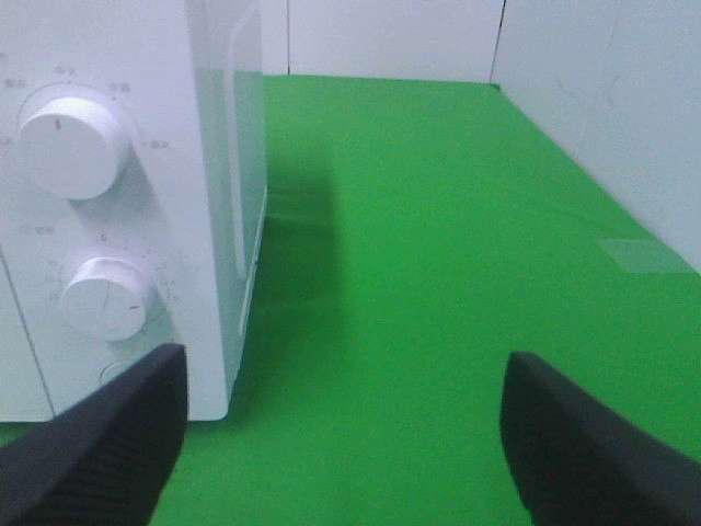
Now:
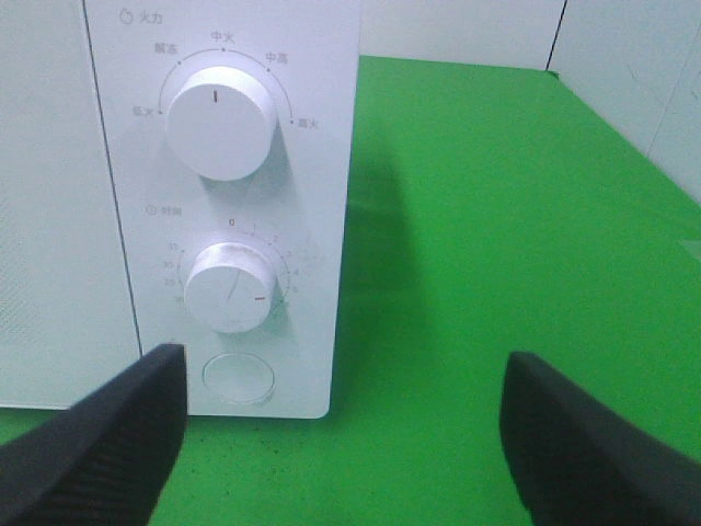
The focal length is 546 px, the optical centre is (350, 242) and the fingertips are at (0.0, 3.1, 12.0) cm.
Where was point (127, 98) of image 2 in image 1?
out of view
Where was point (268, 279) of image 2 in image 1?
[142, 289]
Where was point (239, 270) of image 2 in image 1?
[109, 282]
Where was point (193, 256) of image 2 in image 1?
[72, 271]
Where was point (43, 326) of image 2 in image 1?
out of view
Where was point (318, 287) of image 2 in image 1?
[196, 296]
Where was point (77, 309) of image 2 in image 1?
out of view
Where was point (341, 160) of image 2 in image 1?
[198, 177]
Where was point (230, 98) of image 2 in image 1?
[72, 125]
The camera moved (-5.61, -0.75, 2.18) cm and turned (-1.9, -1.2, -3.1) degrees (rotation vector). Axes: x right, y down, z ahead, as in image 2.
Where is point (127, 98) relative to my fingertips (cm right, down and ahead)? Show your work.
Same point in image 1: out of view, so can't triangulate
Depth by eye ≈ 20.4 cm
Right of the camera ≈ -8.2 cm
Down from the camera ≈ -5.3 cm
Offset = (right, down, depth) − fingertips = (-8.2, -5.3, 20.4) − (0.0, 3.1, 12.0) = (-8.2, -8.4, 8.4) cm
Between the fingers? no
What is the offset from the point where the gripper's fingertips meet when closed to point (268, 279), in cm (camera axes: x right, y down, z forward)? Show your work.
Same point in image 1: (142, 289)
Lens distortion: small
With the camera's turn undone = (142, 289) rotated by (1.9, 1.2, 3.1) degrees = (154, 260)
Disparity in x = 154 − 268 = -114 px
Pixels from centre = 154 − 350 = -196 px
Depth = (focal length × move right − pixels from centre × move ahead) ÷ disparity = (546 × (-5.61) − (-196) × 2.18) ÷ (-114) = (-3063.06 − (-427.28)) ÷ (-114) = -2635.78 ÷ (-114) = 23.1 cm
Right of the camera = (x − centre x) × depth ÷ focal length = (268 − 350) × 23.1 ÷ 546 = -3.5 cm
Down from the camera = (y − centre y) × depth ÷ focal length = (279 − 242) × 23.1 ÷ 546 = 1.6 cm
Offset = (right, down, depth) − fingertips = (-3.5, 1.6, 23.1) − (0.0, 3.1, 12.0) = (-3.5, -1.5, 11.1) cm
Between the fingers? no
